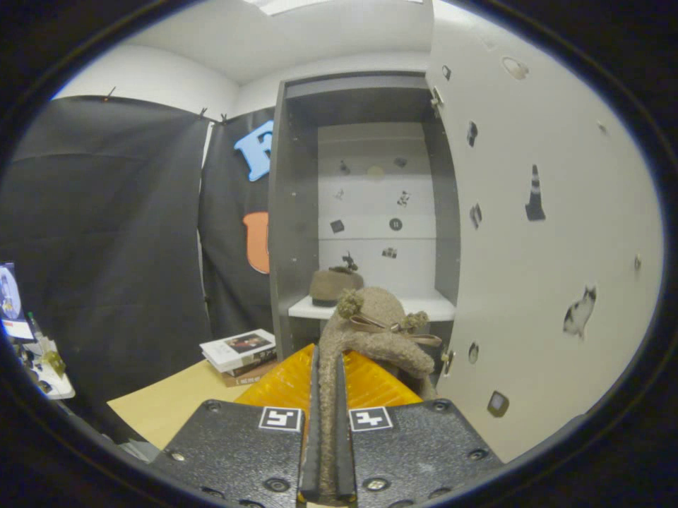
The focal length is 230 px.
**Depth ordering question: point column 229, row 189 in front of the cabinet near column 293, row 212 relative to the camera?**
No.

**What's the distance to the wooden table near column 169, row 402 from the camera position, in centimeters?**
38.0 centimeters.

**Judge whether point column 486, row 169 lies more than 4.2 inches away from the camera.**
Yes.

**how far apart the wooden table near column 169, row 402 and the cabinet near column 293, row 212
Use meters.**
0.707 meters.

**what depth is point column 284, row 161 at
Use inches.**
17.3 inches.

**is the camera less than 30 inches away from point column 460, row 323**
Yes.

